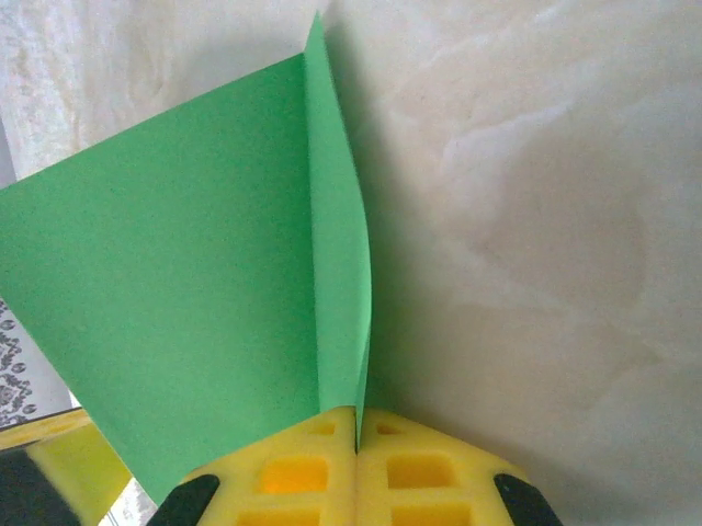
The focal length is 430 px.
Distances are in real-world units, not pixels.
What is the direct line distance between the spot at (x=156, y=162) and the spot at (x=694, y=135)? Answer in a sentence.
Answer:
The distance of the spot at (x=156, y=162) from the spot at (x=694, y=135) is about 8.8 cm.
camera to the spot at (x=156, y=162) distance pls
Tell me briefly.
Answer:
The spot at (x=156, y=162) is at a depth of 8.8 cm.
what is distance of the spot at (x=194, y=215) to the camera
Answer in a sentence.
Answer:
From the viewpoint of this photo, the spot at (x=194, y=215) is 9.1 cm away.
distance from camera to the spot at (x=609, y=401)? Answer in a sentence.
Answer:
The camera is separated from the spot at (x=609, y=401) by 6.1 cm.
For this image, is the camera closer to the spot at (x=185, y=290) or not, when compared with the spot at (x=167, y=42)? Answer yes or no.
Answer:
yes
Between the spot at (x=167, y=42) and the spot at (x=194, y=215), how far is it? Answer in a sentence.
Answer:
The real-world distance between the spot at (x=194, y=215) and the spot at (x=167, y=42) is approximately 8.5 cm.
